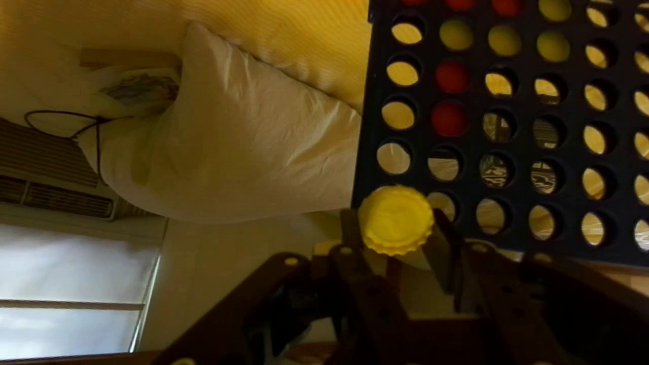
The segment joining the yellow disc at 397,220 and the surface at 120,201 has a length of 122.2 cm.
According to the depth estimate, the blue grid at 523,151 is 25.3 cm from the camera.
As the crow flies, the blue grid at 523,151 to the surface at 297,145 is 32.8 cm.
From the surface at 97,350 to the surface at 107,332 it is 5.1 cm.
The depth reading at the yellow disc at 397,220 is 14.9 cm.
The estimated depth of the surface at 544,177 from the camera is 25.8 cm.
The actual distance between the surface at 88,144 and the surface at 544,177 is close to 81.6 cm.
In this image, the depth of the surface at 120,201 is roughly 116.7 cm.
